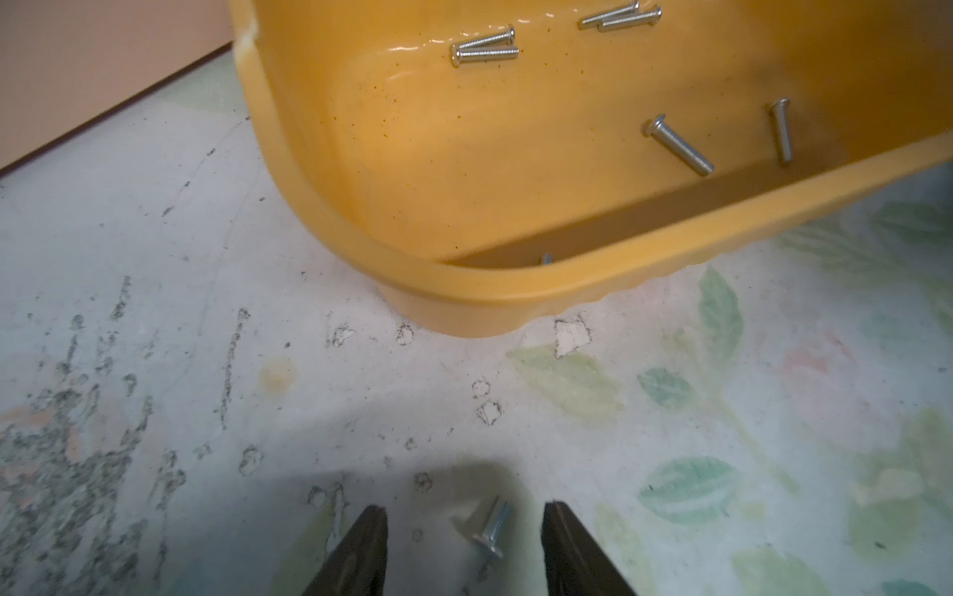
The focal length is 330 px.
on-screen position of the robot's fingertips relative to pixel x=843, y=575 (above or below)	Above.
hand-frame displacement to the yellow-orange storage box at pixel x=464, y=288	Left: 0.00m; up: 0.06m; back: 0.01m.
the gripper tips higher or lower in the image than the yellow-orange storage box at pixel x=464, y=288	Lower.
